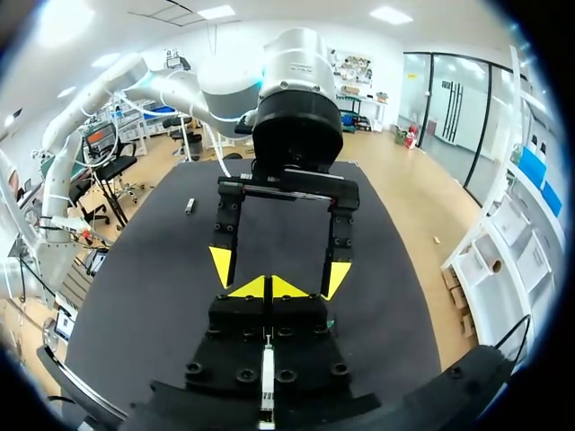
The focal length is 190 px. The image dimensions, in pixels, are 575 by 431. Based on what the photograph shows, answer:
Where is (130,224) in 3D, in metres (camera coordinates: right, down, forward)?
(-0.391, 0.038, 0.401)

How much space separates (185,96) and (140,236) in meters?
0.337

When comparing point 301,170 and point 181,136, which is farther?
point 181,136

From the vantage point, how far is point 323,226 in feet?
1.272

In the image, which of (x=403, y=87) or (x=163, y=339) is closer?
(x=163, y=339)

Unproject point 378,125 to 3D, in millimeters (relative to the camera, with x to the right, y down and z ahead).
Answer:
(2266, -1872, 3452)

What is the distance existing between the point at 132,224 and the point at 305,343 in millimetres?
519

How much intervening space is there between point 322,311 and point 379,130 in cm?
449.8

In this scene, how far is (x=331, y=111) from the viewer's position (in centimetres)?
12.2

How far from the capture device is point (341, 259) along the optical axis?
0.513 feet

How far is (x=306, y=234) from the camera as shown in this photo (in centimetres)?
37.2

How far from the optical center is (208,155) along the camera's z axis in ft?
8.357

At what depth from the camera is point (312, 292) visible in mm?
277

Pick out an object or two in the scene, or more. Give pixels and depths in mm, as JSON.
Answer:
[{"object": "optical module", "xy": [190, 207], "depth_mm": 434}]

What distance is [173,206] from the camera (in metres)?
0.454

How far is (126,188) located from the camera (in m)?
1.831

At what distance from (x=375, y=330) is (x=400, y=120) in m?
4.914

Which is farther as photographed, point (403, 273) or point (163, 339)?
point (403, 273)
